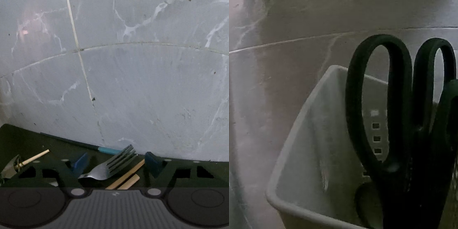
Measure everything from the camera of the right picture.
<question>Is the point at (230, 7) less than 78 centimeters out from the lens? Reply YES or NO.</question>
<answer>YES</answer>
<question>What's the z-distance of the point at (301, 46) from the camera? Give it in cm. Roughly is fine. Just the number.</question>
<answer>41</answer>
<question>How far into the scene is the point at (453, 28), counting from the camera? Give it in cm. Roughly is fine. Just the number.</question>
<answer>38</answer>
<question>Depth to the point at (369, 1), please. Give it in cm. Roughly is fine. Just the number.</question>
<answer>37</answer>
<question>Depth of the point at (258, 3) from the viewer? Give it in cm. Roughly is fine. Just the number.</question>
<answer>39</answer>
